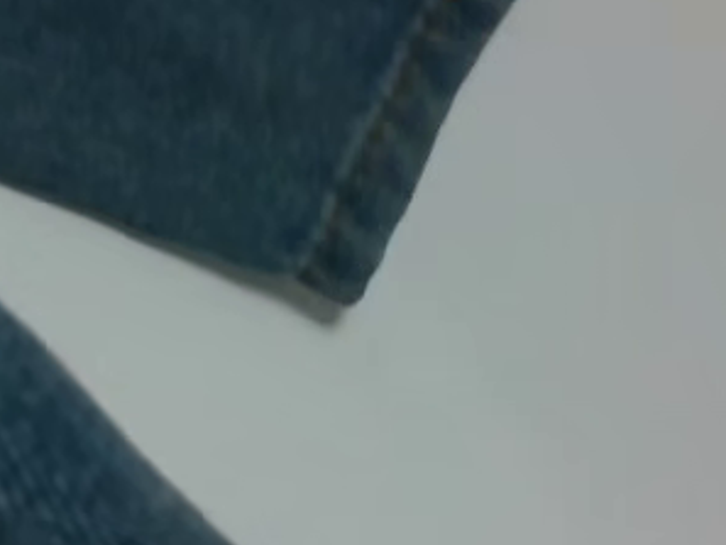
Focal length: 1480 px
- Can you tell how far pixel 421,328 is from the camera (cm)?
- Approximately 35.1 cm
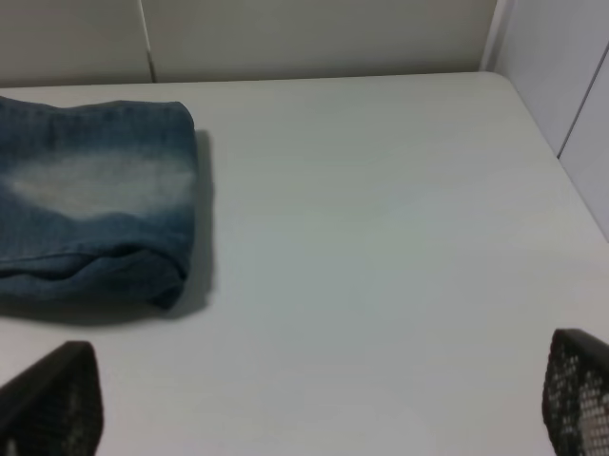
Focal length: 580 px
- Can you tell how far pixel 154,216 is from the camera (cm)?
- Approximately 49.2 cm
